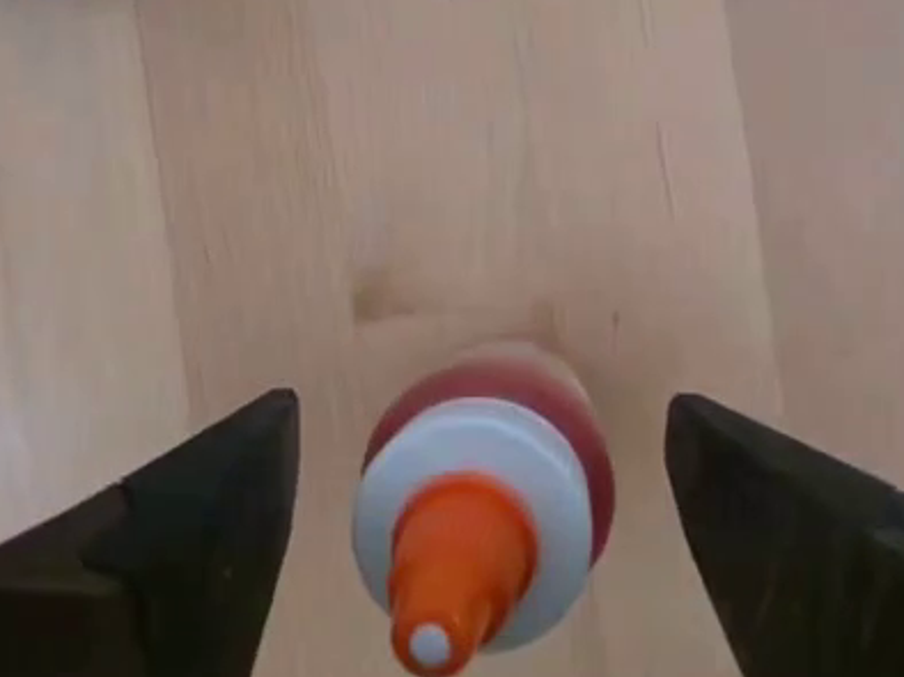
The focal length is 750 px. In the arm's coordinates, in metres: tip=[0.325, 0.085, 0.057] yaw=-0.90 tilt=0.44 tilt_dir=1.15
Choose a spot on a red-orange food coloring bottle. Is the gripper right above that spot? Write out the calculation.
Red-orange food coloring bottle: pixel (476, 503)
Where the gripper would land: (490, 440)
Offset right in the image ≈ 0.002 m
Offset up in the image ≈ -0.002 m
Image right, in the arm's axes = (cos(yaw), sin(yaw)) = (cos(-0.90), sin(-0.90)) = (0.622, -0.783)
Image up, in the arm's axes = (-sin(yaw), cos(yaw)) = (0.783, 0.622)
Move = offset right * image right + offset up * image up = 0.002 * (0.622, -0.783) + (-0.002) * (0.783, 0.622) = (0.000, -0.003) m
Goal = tip + move = (0.325, 0.085) + (0.000, -0.003) = (0.325, 0.082) m
Distance to move = sqrt(0.000^2 + (-0.003)^2) = 0.003 m
Lined up (within 0.02 m)? 0.003 < 0.02, so yes
